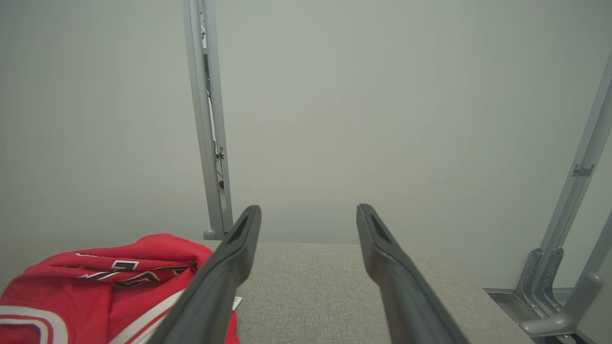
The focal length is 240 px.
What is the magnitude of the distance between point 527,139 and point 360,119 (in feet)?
1.453

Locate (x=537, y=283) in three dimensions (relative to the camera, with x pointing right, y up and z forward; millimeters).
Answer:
(687, -278, 671)

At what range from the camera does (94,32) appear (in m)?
0.568

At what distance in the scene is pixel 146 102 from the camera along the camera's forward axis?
620 millimetres

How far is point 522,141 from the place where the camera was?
1.971ft

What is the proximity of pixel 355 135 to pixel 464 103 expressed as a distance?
10.96 inches

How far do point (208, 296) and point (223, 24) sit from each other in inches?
27.01

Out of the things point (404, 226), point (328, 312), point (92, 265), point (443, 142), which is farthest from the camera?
point (404, 226)

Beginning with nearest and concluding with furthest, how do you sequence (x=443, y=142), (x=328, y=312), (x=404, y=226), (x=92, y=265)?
(x=92, y=265)
(x=328, y=312)
(x=443, y=142)
(x=404, y=226)

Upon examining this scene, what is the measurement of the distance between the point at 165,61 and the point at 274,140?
1.100ft

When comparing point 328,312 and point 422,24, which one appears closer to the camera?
point 328,312

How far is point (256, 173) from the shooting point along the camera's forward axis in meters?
0.678

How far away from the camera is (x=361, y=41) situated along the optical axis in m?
0.559

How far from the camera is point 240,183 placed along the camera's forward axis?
692 mm

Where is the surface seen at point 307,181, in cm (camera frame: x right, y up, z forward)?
(0.3, 2.4, 67.6)

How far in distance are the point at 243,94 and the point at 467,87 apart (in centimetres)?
56.4

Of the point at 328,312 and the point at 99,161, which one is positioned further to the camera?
the point at 99,161

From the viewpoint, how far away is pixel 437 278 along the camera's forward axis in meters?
0.363

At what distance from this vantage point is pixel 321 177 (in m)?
0.669

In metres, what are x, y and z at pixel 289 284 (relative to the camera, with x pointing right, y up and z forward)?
(-0.024, -0.133, 0.332)

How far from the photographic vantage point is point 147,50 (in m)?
0.581

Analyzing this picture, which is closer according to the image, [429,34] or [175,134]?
[429,34]

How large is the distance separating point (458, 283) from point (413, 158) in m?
0.368
